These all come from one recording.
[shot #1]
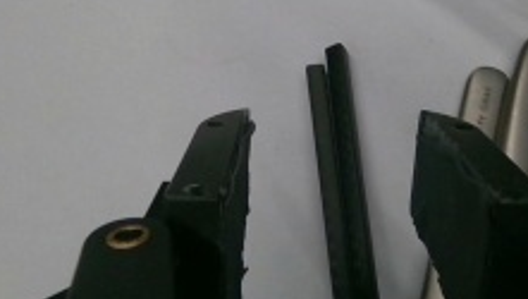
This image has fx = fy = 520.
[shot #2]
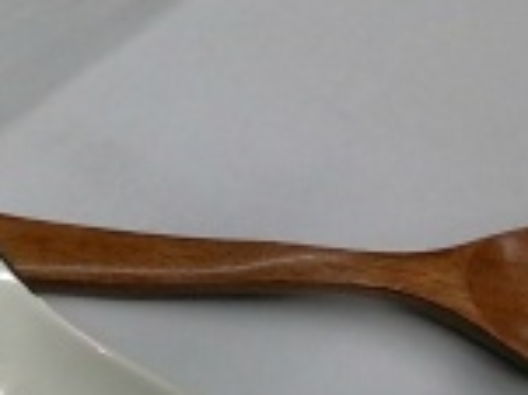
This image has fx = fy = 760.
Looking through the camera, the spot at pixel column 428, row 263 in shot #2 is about 15.3 cm away.
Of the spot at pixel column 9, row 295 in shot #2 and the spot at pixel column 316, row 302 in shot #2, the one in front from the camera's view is the spot at pixel column 9, row 295 in shot #2.
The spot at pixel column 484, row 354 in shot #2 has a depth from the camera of 15.4 cm.
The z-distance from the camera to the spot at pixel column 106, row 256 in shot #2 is 15.2 cm.
